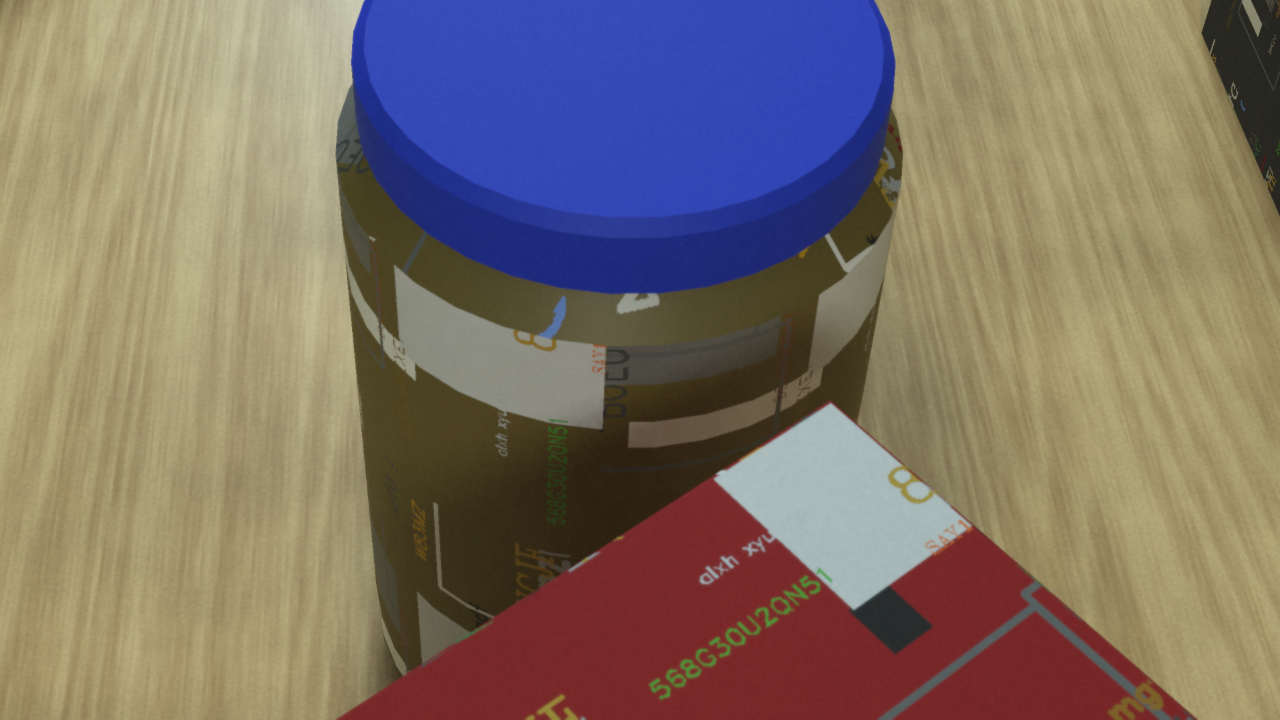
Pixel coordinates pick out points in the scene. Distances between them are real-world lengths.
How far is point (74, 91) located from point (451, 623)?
0.218 m

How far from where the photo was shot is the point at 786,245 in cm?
29.3

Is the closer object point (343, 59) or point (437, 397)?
point (437, 397)

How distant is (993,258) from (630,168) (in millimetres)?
215

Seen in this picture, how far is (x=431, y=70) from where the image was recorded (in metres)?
0.300

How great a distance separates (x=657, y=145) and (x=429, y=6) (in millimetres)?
45

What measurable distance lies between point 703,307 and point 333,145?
0.230 m

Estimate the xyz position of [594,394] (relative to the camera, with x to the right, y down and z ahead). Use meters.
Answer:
(-0.007, 0.005, 0.301)

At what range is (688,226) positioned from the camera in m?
0.283

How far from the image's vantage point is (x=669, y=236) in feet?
0.926

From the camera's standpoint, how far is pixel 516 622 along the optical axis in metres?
0.210

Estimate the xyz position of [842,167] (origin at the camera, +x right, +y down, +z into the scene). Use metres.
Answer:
(0.029, -0.027, 0.292)

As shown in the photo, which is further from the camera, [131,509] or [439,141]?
[131,509]

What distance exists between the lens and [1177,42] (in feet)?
1.780

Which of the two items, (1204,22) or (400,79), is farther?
(1204,22)

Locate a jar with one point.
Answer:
(596, 268)

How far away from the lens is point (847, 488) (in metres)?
0.223

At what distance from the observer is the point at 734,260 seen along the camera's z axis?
0.290m
